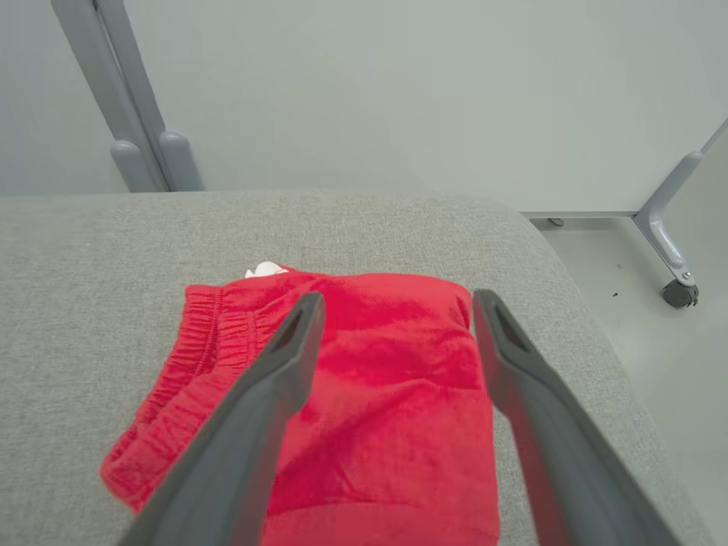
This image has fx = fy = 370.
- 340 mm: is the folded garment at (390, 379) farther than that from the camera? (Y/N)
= N
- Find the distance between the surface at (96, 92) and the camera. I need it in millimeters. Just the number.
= 483
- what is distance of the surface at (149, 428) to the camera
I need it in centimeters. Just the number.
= 14.5
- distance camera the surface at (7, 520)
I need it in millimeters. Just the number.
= 133
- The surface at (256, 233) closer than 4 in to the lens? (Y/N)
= N
